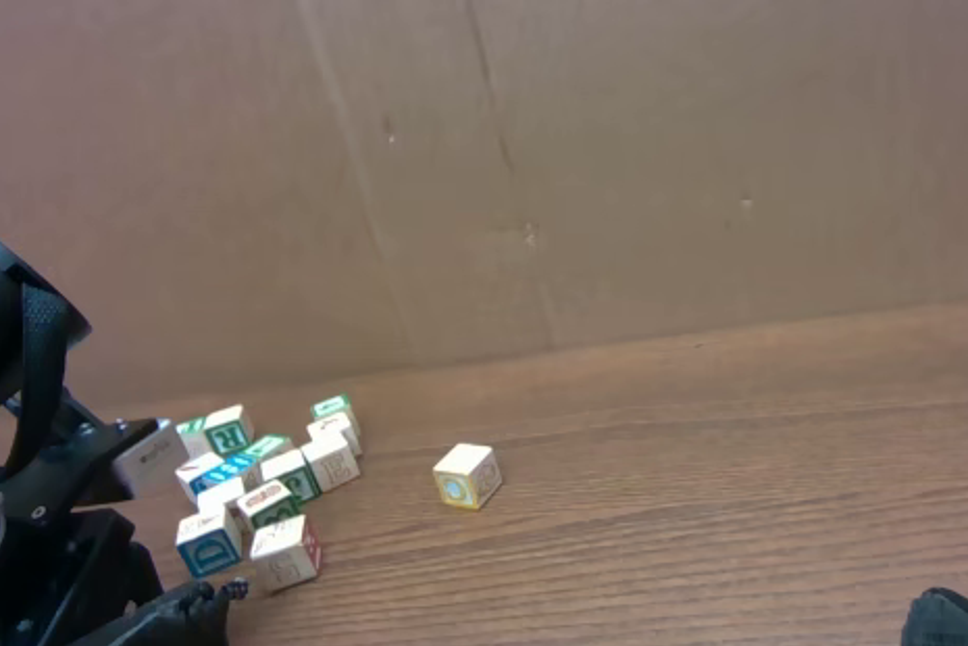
(1) Someone told to hand over the right one of the pale wooden cube at (467, 471) and the blue-lettered cube at (207, 530), as seen in this photo, gives the pale wooden cube at (467, 471). Was that wrong?
Solution: no
(2) To push the pale wooden cube at (467, 471) toward the blue-lettered cube at (207, 530), which side of the pale wooden cube at (467, 471) does my hand go on, left or right, from the camera's view?
Solution: right
